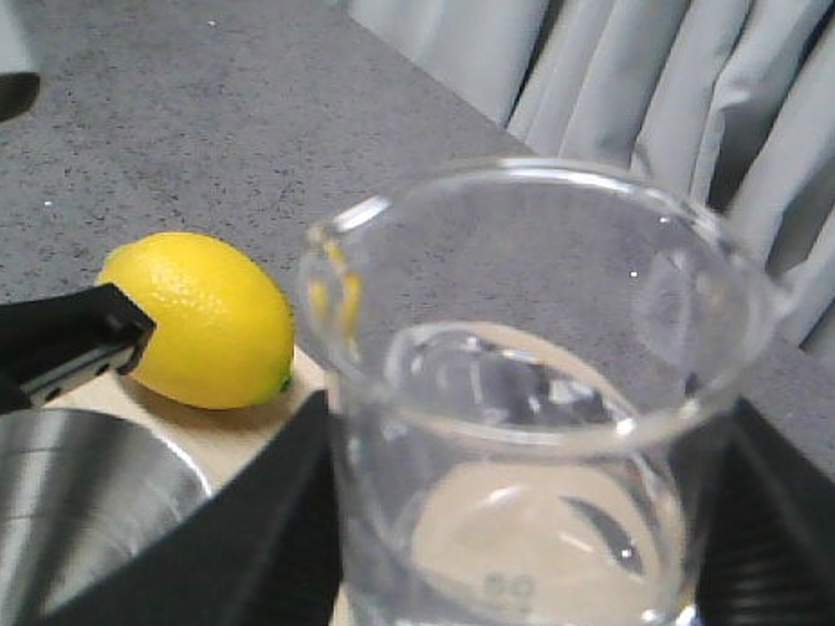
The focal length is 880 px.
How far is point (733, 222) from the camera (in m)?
0.64
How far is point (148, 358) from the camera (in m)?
0.35
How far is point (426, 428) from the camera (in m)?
0.09
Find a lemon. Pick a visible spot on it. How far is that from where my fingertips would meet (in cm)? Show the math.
Where the fingertips would meet: at (536, 452), depth ≈ 11.7 cm
Lemon: at (219, 352), depth ≈ 34.6 cm
Ahead = object depth - fingertip depth = 34.6 - 11.7 = 22.9 cm
Right of the fingertips ≈ -12.2 cm
Down from the fingertips ≈ 2.3 cm
Total distance = √(ahead² + right² + down²) = √(22.9² + (-12.2)² + 2.3²) = 26.0 cm
